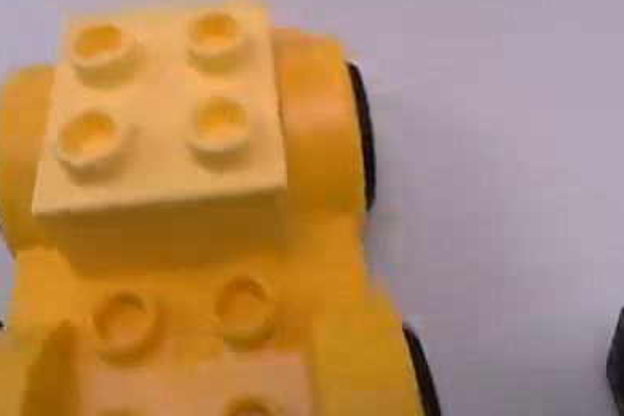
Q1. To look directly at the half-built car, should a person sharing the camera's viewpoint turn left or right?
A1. Left

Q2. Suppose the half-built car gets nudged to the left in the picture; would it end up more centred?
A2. No

